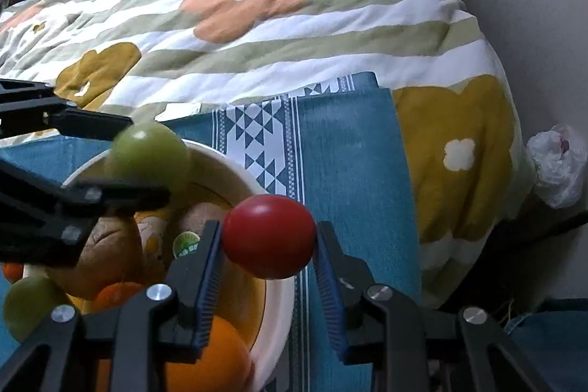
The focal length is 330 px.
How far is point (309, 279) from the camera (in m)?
0.185
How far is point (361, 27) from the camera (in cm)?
55.1
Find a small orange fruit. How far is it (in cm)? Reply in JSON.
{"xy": [210, 385], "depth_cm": 11.6}
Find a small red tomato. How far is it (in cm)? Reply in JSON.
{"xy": [269, 233], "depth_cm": 10.4}
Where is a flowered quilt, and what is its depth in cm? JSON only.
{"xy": [245, 11], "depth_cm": 63.9}
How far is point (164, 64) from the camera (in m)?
0.605
